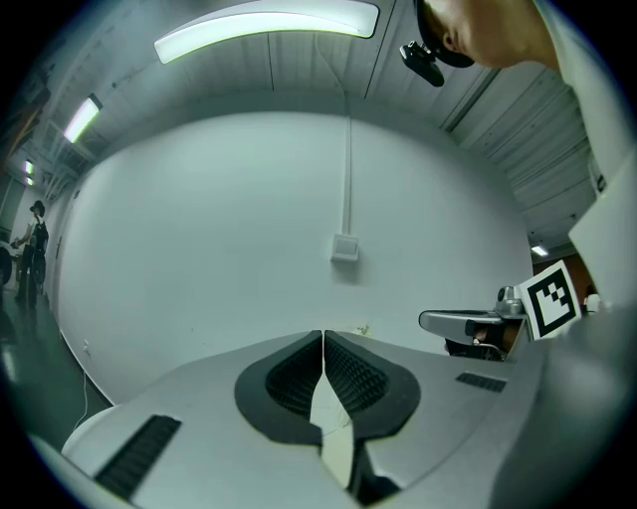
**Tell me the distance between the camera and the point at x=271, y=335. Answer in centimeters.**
The camera is separated from the point at x=271, y=335 by 43.6 centimeters.

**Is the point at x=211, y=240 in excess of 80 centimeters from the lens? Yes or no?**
no

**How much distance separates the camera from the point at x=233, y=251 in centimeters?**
The point at x=233, y=251 has a depth from the camera of 48.3 centimeters.

